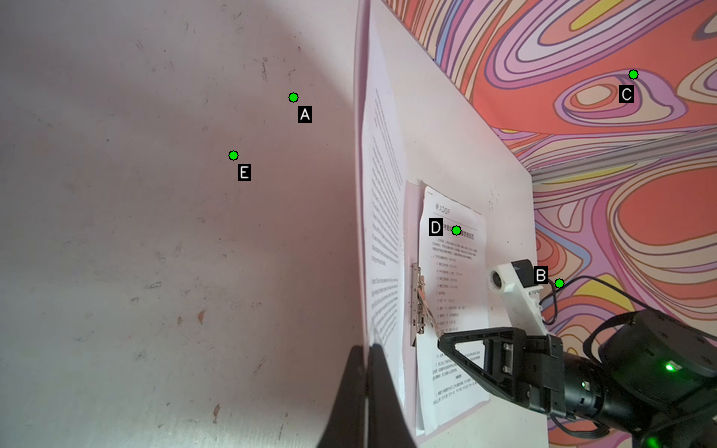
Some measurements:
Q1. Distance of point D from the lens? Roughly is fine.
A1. 43 centimetres

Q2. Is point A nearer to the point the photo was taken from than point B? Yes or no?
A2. yes

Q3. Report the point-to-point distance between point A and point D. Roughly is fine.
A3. 32 centimetres

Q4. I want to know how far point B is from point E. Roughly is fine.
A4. 87 centimetres

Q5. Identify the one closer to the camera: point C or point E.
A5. point E

